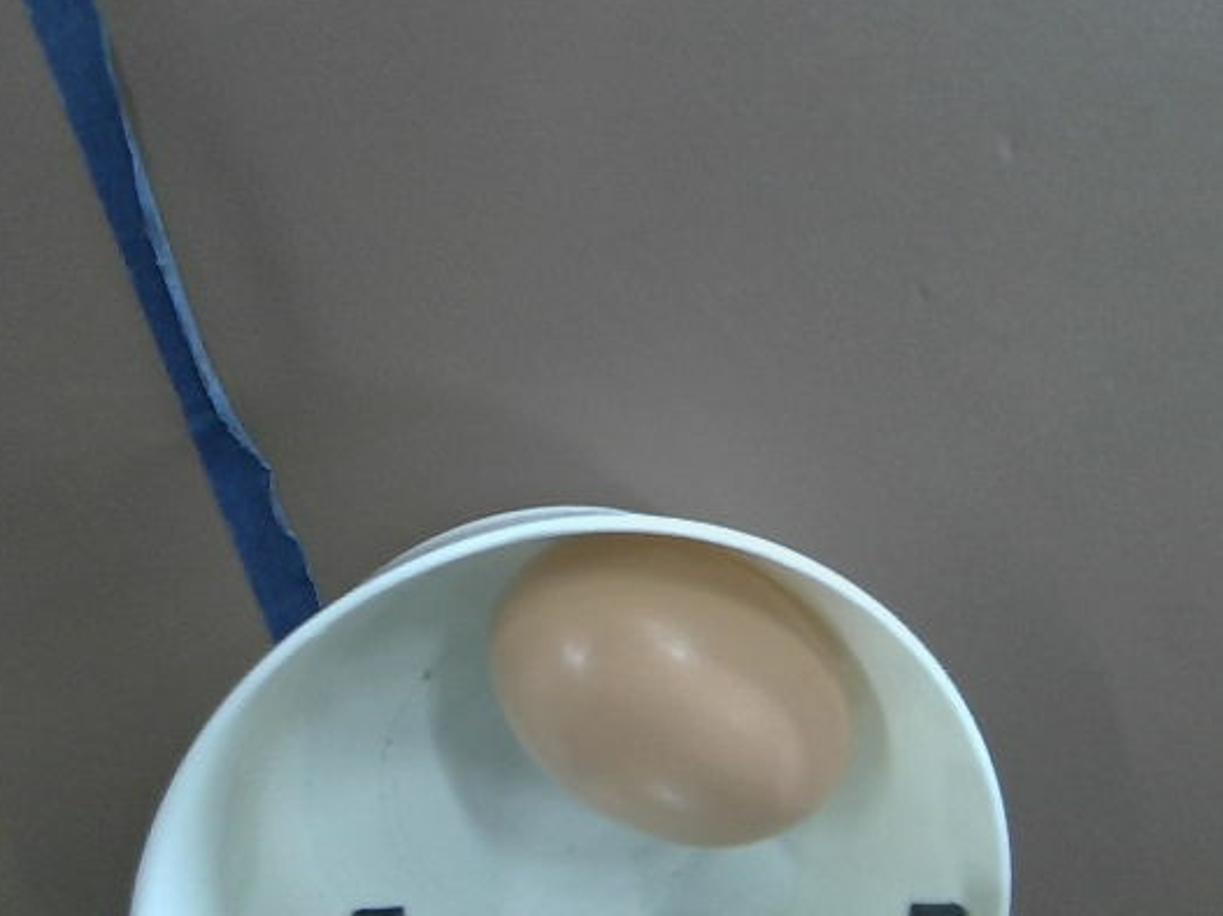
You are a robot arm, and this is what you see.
depth of the egg (cm) = 15
the egg physical width (cm) = 6
the round white bowl distance to camera (cm) = 17
